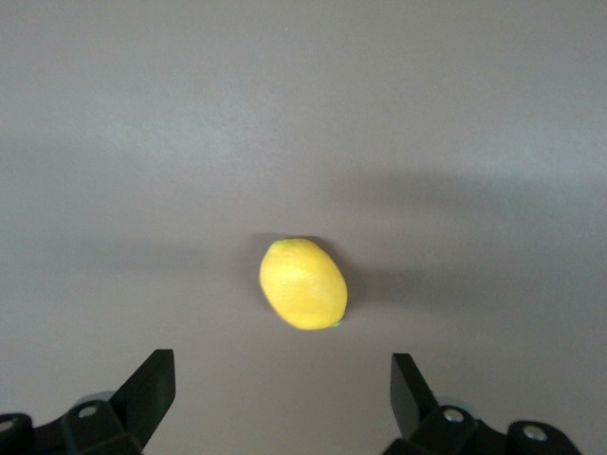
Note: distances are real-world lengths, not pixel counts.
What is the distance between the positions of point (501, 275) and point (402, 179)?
0.422 feet

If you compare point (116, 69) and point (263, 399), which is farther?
point (263, 399)

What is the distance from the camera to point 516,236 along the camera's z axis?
1.085 ft

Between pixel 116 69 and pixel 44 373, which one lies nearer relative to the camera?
pixel 116 69

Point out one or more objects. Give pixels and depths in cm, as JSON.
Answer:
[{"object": "lemon", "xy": [303, 283], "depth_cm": 29.4}]

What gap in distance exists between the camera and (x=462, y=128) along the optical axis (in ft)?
1.038

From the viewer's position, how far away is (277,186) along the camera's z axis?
1.096 feet

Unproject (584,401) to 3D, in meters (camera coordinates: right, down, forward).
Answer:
(0.271, 0.166, 0.356)

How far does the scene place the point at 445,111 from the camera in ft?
1.033

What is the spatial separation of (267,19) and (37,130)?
233mm

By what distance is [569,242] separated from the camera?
0.329 m

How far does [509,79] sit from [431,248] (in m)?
0.158

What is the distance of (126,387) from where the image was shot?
0.123 m

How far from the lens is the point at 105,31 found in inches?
12.47

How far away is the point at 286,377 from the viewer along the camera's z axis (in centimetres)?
36.8

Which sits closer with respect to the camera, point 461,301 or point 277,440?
point 461,301

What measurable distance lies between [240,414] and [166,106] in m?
0.310

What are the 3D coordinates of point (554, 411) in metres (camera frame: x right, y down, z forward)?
(0.244, 0.178, 0.359)
